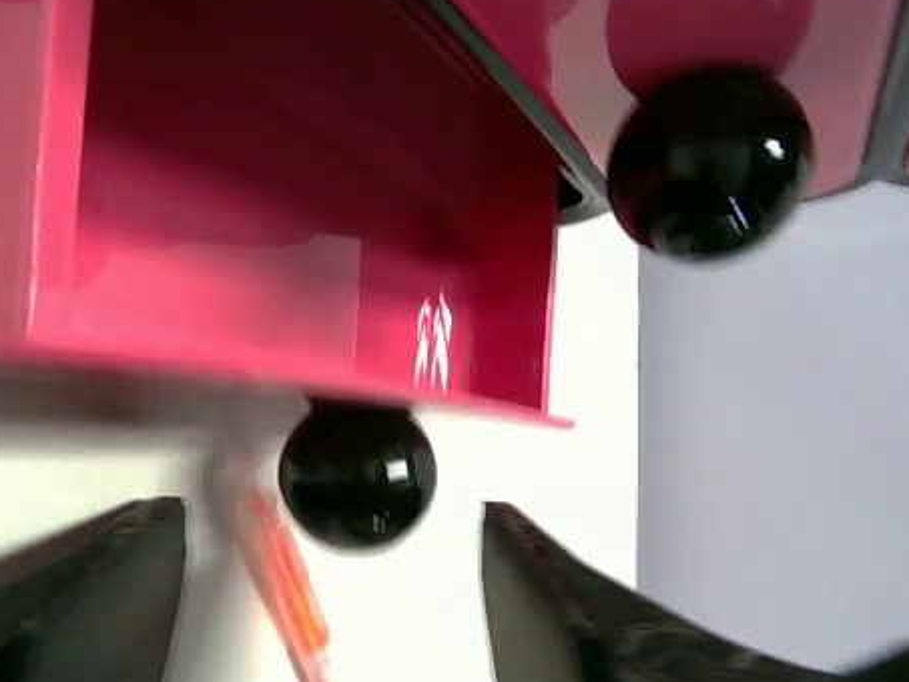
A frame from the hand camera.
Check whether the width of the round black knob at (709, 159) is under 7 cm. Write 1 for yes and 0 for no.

1

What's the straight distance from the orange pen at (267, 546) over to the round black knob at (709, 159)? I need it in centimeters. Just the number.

11.9

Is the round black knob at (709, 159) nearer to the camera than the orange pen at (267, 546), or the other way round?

round black knob

